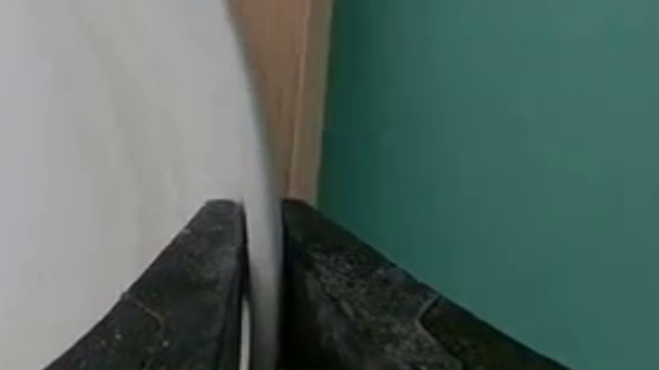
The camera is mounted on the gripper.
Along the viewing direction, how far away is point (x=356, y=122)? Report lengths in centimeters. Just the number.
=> 17.1
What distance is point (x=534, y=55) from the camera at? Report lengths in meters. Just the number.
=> 0.161
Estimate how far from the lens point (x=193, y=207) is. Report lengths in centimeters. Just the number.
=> 12.0
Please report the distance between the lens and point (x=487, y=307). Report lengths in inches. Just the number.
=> 6.3
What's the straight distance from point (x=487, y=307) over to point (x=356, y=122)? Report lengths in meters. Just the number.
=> 0.046
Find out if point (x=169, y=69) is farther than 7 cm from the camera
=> yes
